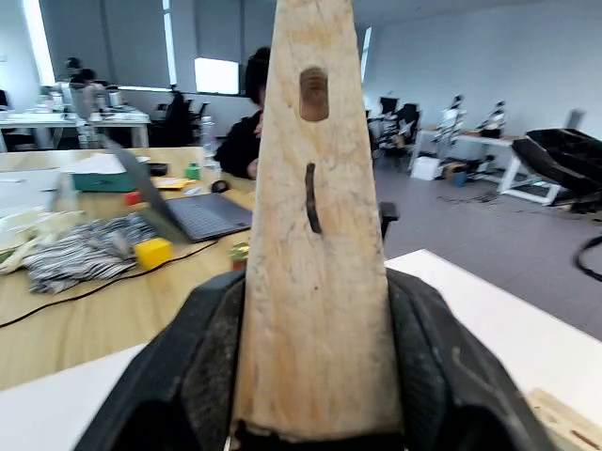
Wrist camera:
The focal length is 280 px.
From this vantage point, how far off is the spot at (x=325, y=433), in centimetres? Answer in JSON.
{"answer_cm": 6.7}
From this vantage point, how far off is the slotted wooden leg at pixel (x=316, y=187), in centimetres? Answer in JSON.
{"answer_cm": 8.8}
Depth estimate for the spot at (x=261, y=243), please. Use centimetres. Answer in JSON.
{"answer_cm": 8.3}
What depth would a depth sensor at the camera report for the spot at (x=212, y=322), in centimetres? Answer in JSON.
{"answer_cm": 6.3}
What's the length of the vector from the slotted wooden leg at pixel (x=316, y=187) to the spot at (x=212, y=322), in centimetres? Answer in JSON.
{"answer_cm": 5.0}
